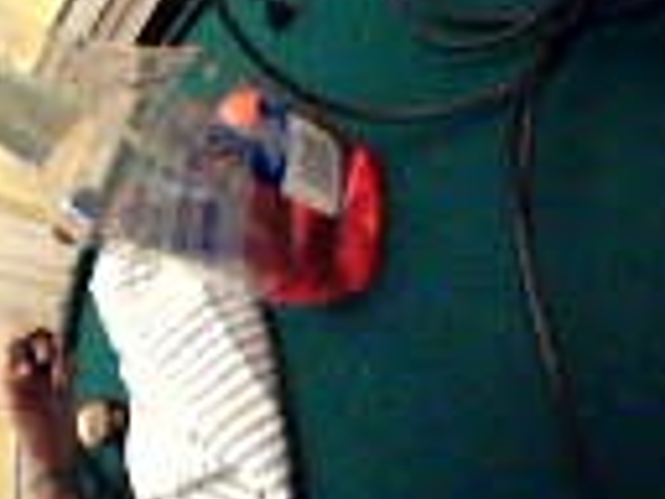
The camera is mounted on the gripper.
[INFO] the spot at pixel [657, 283]-the spot at pixel [490, 220] closer to camera: The spot at pixel [657, 283].
[INFO] depth excess of the spot at pixel [184, 345] over the spot at pixel [594, 75]: 3.5 in.
[INFO] depth reading for the spot at pixel [444, 194]: 8.0 in.
[INFO] the spot at pixel [267, 423] distance from lens: 8.5 in.
[INFO] the spot at pixel [225, 439] distance from viewpoint: 8.4 in.
